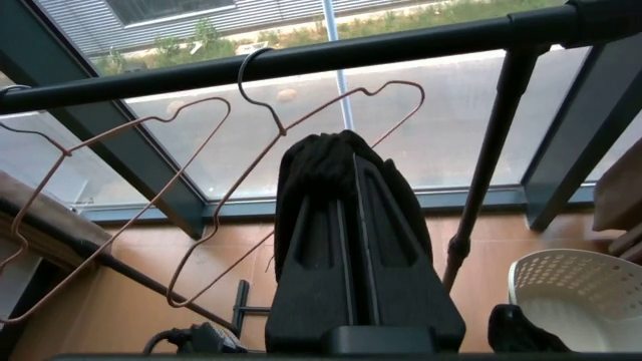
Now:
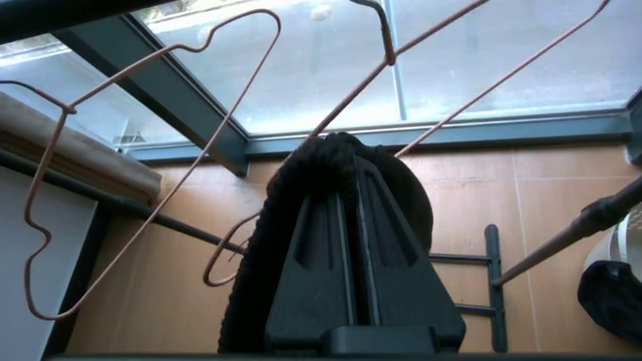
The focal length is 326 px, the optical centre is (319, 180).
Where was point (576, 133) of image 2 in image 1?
[487, 203]
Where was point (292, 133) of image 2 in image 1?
[248, 199]
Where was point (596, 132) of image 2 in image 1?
[502, 203]
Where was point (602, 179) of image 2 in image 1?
[510, 242]
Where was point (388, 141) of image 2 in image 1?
hidden
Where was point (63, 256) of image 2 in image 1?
out of view
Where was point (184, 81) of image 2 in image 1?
[150, 147]
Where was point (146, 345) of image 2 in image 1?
out of view
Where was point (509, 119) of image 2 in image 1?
[435, 191]
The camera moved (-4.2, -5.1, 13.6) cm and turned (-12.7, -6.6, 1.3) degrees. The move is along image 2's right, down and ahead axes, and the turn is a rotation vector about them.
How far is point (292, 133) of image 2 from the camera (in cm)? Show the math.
Same point in image 1: (248, 199)
Lens distortion: small
Without the rotation = (248, 199) rotated by (12.7, 6.6, -1.3) degrees = (286, 128)
Shift in x = 286 - 292 = -6 px, too small to triangulate
Depth ≈ 159.2 cm
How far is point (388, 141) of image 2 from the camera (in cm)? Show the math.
Same point in image 1: hidden, so can't triangulate
Depth ≈ 137.7 cm
